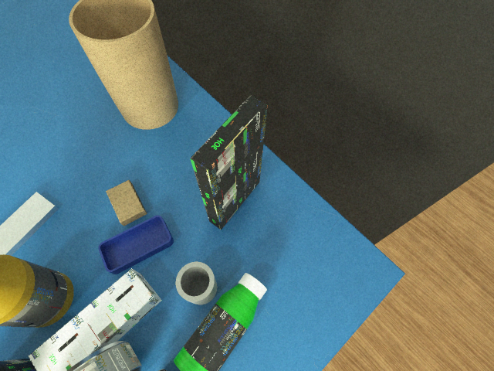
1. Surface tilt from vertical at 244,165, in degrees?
0
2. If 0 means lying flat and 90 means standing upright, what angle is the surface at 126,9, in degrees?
90
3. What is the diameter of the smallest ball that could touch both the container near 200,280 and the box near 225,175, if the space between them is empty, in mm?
53
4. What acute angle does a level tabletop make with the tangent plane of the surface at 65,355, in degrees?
0
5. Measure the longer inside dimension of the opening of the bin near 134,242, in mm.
76
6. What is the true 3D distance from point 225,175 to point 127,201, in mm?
168
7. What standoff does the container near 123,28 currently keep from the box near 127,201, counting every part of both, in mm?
89
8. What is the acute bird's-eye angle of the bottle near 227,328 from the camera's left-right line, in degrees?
53
